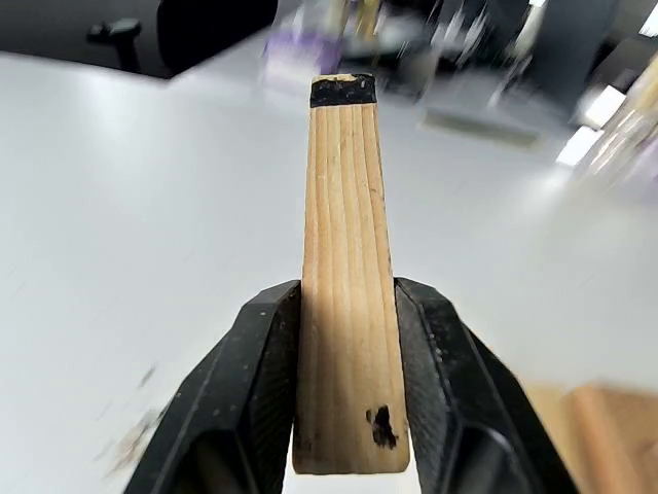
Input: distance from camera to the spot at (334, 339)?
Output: 3.4 in
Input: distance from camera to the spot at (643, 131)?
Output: 24.5 in
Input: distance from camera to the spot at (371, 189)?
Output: 4.3 in
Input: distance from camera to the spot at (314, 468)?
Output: 2.9 in
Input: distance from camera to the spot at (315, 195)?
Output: 4.3 in
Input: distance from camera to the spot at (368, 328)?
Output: 3.4 in
